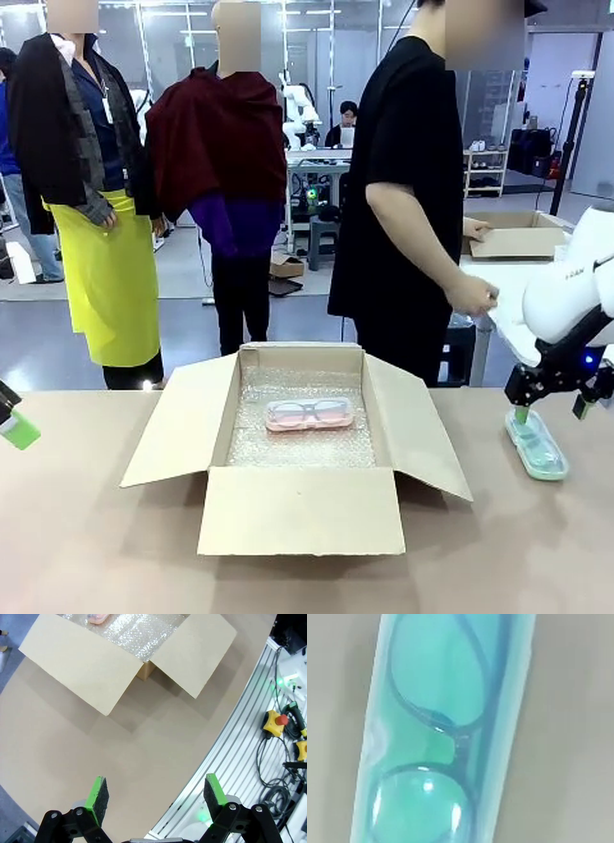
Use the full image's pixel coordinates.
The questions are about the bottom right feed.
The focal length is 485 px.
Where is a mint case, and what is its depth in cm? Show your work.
Pixel: (440, 735)
Edges: (363, 732), (510, 755)
Apparent size = √((510 − 363)² + (755 − 732)²) = 149 px
True size ≈ 7.1 cm
Distance = focal length × true size ÷ apparent size = 485 × 7.1 ÷ 149 = 23.1 cm
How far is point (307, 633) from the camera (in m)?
0.220
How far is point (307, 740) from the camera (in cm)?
23.2
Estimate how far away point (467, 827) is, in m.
0.232
